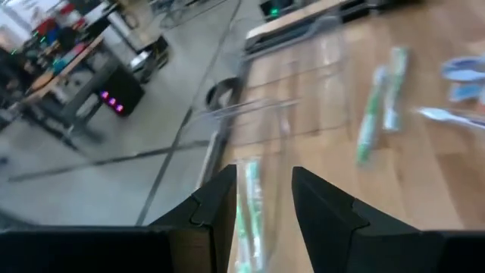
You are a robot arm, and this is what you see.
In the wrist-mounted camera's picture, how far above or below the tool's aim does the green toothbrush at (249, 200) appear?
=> Just 15.7 cm down.
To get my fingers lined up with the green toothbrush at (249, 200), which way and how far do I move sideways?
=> 0.3 cm left.
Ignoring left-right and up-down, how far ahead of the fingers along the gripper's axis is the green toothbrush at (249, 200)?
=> 21.7 cm ahead.
